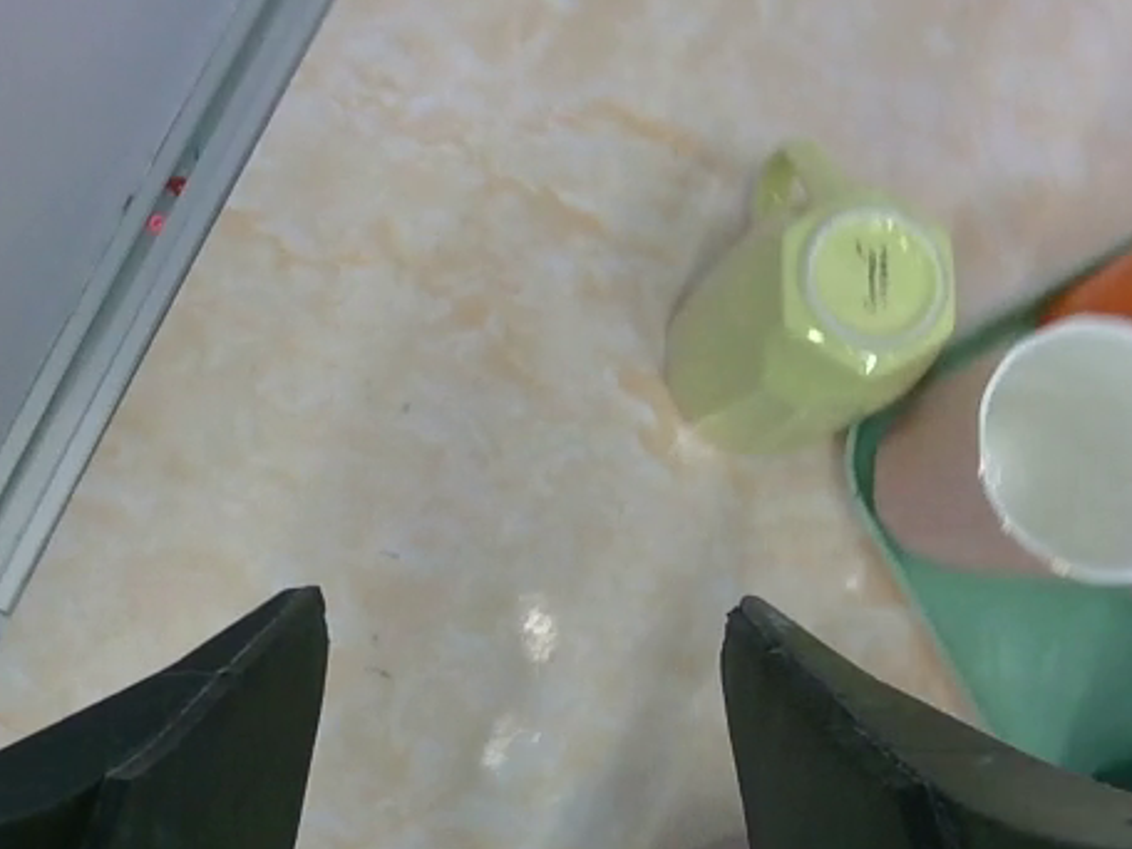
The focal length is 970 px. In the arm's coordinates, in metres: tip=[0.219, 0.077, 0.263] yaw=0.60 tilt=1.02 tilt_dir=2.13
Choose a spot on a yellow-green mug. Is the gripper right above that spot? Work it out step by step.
Yellow-green mug: pixel (827, 309)
Spot straight below the gripper: (489, 631)
Gap right in the image ~ 0.106 m
Gap up in the image ~ 0.100 m
Image right, in the arm's axes = (cos(yaw), sin(yaw)) = (cos(0.60), sin(0.60)) = (0.825, 0.565)
Image up, in the arm's axes = (-sin(yaw), cos(yaw)) = (-0.565, 0.825)
Move = gap right * image right + gap up * image up = 0.106 * (0.825, 0.565) + 0.100 * (-0.565, 0.825) = (0.031, 0.142) m
New position = tip + move = (0.219, 0.077) + (0.031, 0.142) = (0.250, 0.219) m
Distance to move = sqrt(0.031**2 + 0.142**2) = 0.145 m
Lined up (within 0.02 m)? 0.145 >= 0.02, so no
